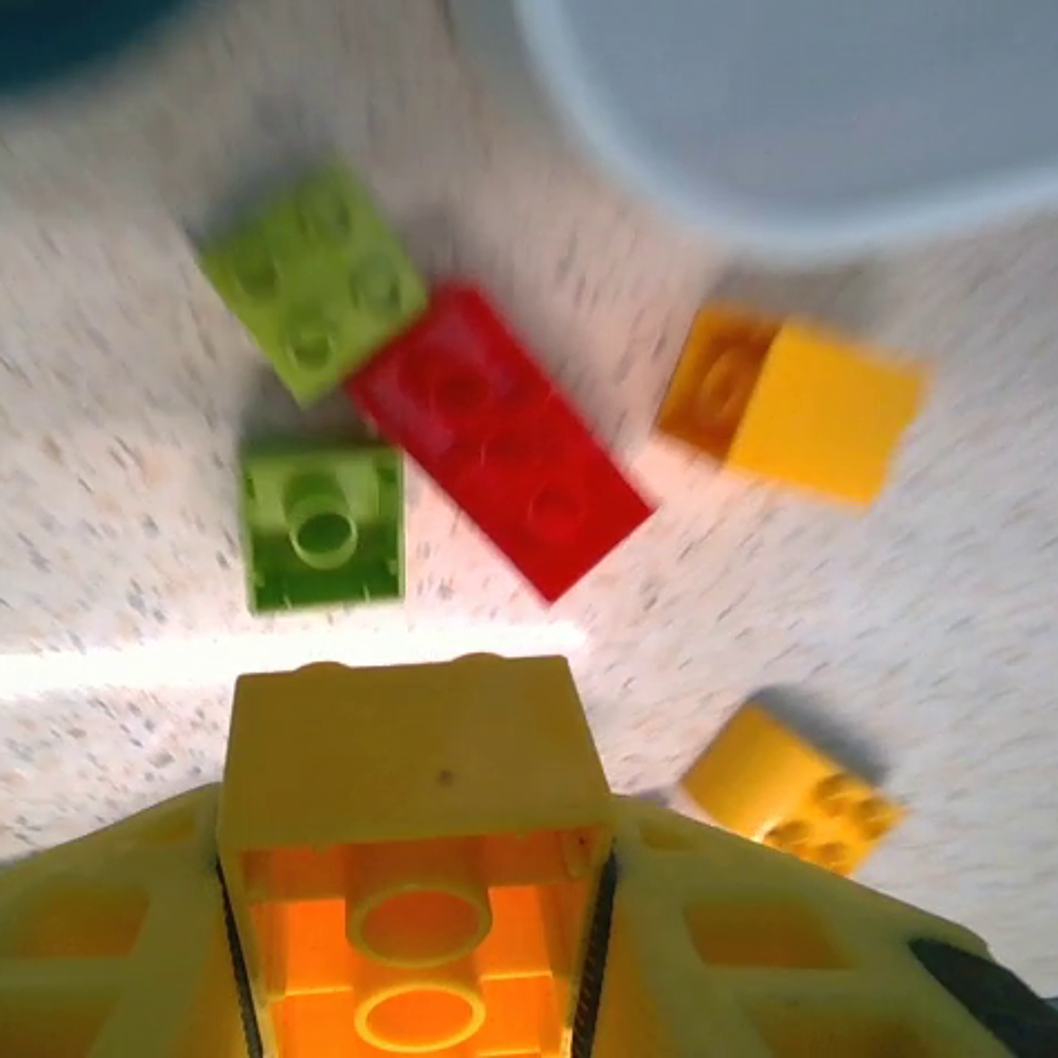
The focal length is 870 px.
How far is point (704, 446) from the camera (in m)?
0.18
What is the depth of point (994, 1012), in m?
0.05
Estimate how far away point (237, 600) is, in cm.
19.5
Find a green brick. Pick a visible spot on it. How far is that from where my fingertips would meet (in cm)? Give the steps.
Where the fingertips would meet: at (419, 840), depth: about 9.3 cm
Green brick: at (315, 277), depth: about 15.7 cm
Ahead = object depth - fingertip depth = 15.7 - 9.3 = 6.4 cm
Right of the fingertips: about -1.8 cm
Down from the fingertips: about -7.9 cm
Straight-line distance = sqrt(ahead^2 + right^2 + down^2) = sqrt(6.4^2 + (-1.8)^2 + (-7.9)^2) = 10.3 cm
